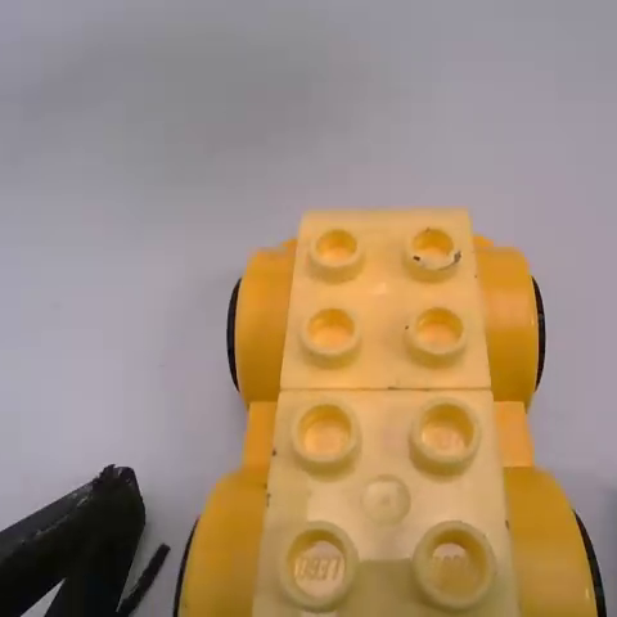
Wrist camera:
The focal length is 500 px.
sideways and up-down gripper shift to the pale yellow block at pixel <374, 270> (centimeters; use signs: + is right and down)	0, -4
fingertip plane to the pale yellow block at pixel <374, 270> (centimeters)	1
